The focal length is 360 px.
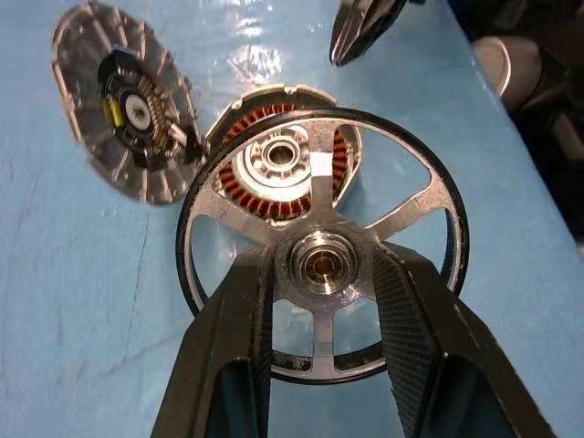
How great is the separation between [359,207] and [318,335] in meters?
0.120

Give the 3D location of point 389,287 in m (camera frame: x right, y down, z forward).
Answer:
(0.023, 0.015, 0.084)

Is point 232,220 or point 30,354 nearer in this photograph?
point 232,220

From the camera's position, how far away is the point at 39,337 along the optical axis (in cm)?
21.4

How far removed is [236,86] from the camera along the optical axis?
26.0 centimetres

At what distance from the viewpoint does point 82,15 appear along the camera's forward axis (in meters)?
0.140

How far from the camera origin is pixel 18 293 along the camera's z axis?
22.8 centimetres

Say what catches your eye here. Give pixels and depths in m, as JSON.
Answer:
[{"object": "spoked rotor", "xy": [321, 177], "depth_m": 0.098}]

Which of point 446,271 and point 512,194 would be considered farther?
point 512,194

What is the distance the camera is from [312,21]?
28.3 cm

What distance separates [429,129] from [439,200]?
6.20 inches

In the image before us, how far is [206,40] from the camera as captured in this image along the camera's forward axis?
28.1 cm

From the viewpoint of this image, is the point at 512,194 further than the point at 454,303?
Yes

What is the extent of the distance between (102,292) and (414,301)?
207 millimetres

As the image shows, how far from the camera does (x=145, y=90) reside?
0.173 m

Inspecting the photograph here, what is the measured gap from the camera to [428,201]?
99 millimetres

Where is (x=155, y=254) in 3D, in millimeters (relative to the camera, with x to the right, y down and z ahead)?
(-85, 20, 225)

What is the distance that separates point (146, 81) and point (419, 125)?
0.168 metres
